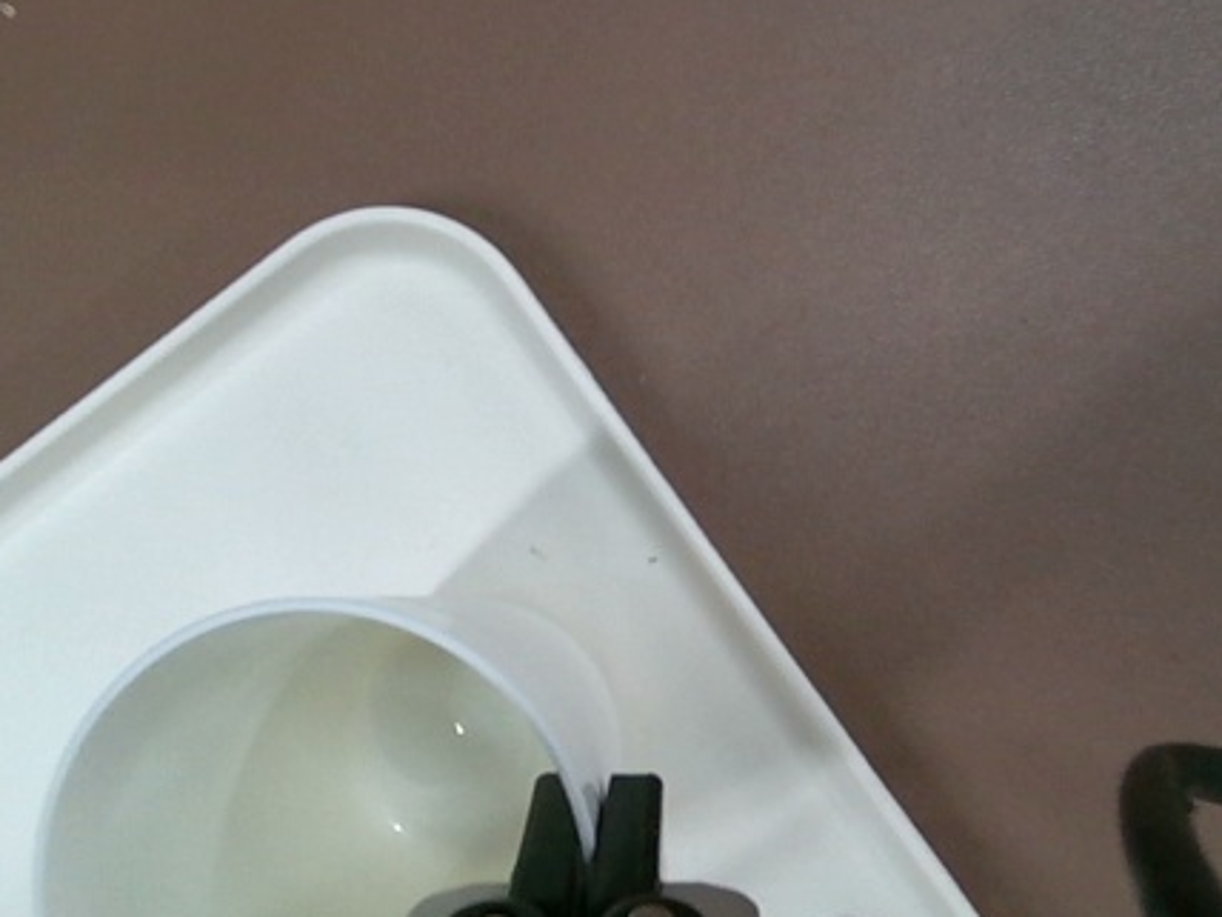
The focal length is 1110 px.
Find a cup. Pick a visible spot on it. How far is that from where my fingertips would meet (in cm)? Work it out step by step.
Where the fingertips would meet: at (596, 832), depth ≈ 16.4 cm
Cup: at (324, 761), depth ≈ 21.4 cm
Forward = object depth − fingertip depth = 21.4 − 16.4 = 5.0 cm
Right of the fingertips ≈ -5.6 cm
Down from the fingertips ≈ 0.5 cm
Distance = √(forward² + right² + down²) = √(5.0² + (-5.6)² + 0.5²) = 7.5 cm
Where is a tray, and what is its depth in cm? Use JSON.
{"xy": [366, 424], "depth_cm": 22.7}
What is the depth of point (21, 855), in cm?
23.1
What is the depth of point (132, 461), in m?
0.230
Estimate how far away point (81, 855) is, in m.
0.160
